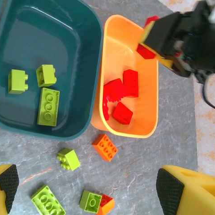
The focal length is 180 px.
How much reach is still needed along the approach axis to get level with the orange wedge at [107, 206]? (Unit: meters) It's 0.150 m.
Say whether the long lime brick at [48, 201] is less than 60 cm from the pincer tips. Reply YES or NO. YES
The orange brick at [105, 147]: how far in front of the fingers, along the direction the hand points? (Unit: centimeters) 22.0 cm forward.
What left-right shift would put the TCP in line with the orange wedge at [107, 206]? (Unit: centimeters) It's 3.9 cm right.
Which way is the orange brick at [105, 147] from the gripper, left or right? Right, as far as I can tell.
